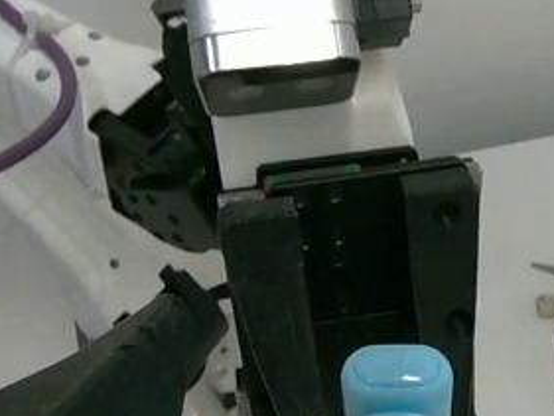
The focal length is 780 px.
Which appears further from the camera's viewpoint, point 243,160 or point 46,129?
point 46,129

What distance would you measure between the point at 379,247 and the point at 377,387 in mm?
75

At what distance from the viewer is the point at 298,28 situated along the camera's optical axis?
7.33 inches

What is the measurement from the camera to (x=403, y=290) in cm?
23.2

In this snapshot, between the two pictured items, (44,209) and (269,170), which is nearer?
(269,170)

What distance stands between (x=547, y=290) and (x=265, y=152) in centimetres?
53.3

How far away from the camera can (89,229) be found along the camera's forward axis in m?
0.529

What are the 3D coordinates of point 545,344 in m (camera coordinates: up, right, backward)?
(-0.119, 0.233, -0.652)

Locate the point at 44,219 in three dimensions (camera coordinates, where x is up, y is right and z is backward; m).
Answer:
(-0.007, -0.146, -0.517)

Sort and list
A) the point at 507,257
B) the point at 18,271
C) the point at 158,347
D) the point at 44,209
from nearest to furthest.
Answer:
1. the point at 158,347
2. the point at 44,209
3. the point at 507,257
4. the point at 18,271

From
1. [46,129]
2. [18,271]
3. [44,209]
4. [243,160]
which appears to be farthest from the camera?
[18,271]

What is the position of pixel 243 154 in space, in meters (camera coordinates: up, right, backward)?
(0.016, -0.009, -0.230)

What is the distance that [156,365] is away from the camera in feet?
0.422

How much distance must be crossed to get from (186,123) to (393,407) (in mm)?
201

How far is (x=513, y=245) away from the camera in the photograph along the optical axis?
0.737m

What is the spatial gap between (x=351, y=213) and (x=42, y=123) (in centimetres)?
21.6

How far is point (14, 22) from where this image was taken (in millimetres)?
399

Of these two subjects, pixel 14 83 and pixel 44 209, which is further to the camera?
pixel 44 209

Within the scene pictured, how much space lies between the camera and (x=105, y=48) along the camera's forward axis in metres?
0.394

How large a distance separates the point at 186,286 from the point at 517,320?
1.016 ft

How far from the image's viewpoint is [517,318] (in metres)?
0.676

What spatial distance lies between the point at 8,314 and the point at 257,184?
0.631m

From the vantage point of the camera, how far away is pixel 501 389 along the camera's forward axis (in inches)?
24.82
